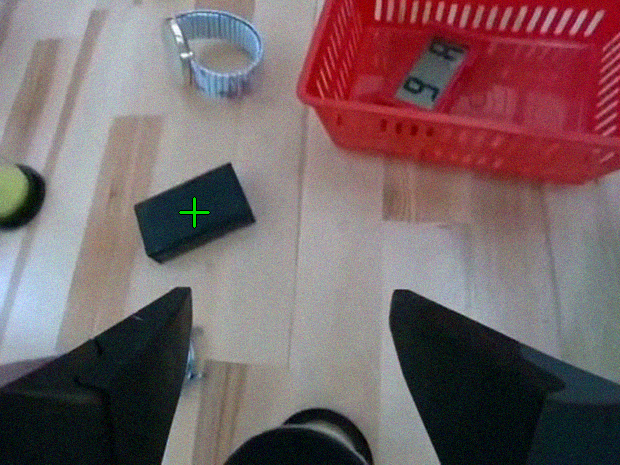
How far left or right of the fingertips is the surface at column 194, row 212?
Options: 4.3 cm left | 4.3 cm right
4.3 cm left
